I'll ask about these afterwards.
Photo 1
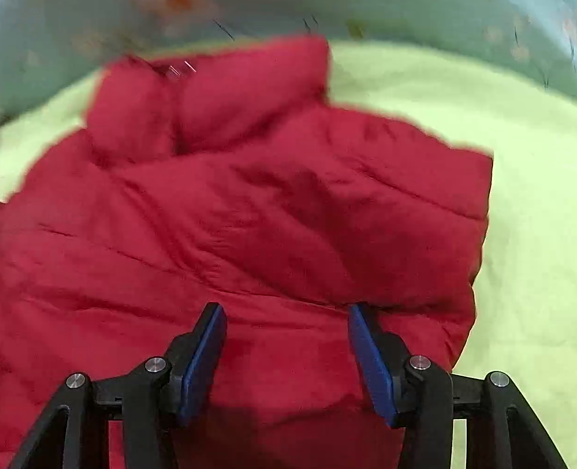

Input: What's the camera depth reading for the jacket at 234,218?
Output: around 141 millimetres
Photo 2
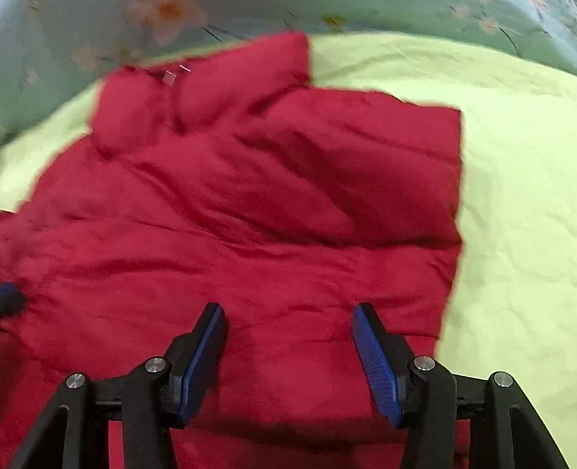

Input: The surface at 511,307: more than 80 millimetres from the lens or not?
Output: yes
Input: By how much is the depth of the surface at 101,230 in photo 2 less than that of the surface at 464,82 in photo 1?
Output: 71 millimetres
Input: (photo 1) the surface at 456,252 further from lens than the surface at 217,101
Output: no
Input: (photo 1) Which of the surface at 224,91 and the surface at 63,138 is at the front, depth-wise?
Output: the surface at 224,91
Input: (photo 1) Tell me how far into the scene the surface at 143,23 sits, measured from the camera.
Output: around 236 millimetres
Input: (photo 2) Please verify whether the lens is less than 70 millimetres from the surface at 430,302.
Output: no
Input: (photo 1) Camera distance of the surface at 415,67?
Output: around 229 millimetres
